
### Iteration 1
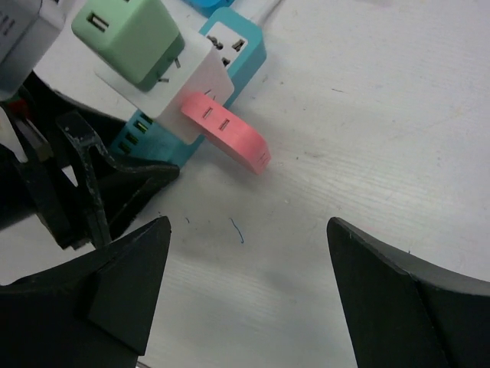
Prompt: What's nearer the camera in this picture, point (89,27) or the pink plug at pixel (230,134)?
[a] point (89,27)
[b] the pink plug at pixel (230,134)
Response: a

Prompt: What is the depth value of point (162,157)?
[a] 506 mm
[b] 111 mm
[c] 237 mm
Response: c

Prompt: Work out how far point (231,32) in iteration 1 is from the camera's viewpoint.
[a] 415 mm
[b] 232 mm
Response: b


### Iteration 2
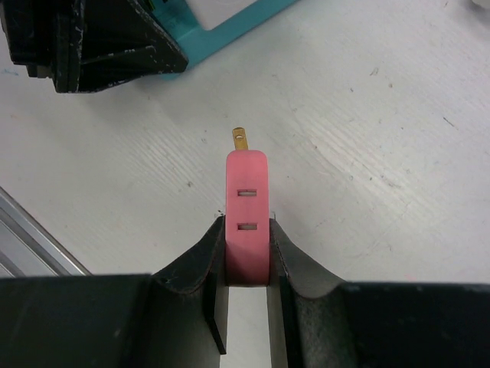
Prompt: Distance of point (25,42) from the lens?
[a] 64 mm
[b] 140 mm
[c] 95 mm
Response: b

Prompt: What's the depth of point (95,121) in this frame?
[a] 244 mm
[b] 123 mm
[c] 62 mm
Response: a

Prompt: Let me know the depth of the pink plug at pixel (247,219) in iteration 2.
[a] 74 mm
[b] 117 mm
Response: b

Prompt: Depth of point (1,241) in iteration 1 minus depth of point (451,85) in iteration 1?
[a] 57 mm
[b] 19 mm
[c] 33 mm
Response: a

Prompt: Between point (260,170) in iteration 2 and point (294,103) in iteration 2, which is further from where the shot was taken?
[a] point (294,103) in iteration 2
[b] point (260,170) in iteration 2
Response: a

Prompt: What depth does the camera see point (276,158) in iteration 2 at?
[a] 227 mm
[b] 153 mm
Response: a

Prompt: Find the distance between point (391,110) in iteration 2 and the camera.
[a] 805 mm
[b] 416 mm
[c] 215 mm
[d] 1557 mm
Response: c

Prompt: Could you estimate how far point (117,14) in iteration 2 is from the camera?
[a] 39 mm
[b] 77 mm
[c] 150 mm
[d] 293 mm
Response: c

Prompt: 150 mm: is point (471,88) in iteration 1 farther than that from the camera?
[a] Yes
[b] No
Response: a

